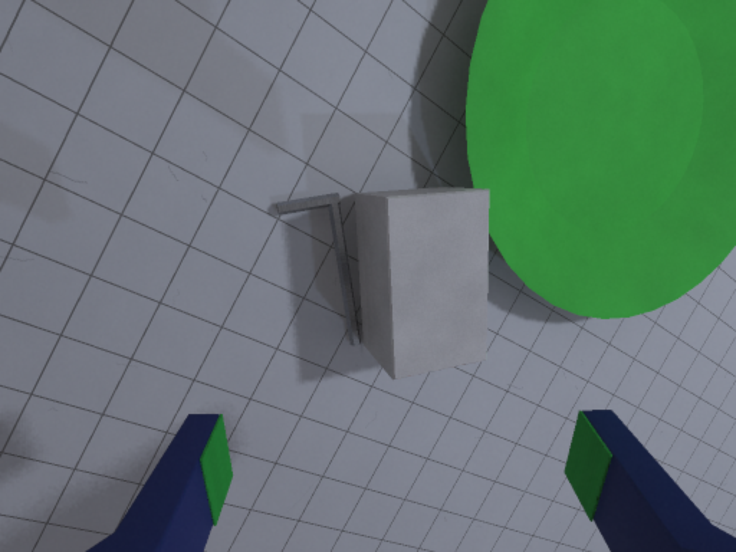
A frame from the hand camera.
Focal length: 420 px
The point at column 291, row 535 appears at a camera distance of 0.238 metres.
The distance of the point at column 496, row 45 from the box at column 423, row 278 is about 0.113 metres.
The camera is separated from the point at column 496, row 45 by 0.194 metres.
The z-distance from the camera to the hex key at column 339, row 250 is 0.205 metres.
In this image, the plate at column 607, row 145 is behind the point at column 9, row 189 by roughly 0.080 metres.
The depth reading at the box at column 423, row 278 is 0.179 metres.
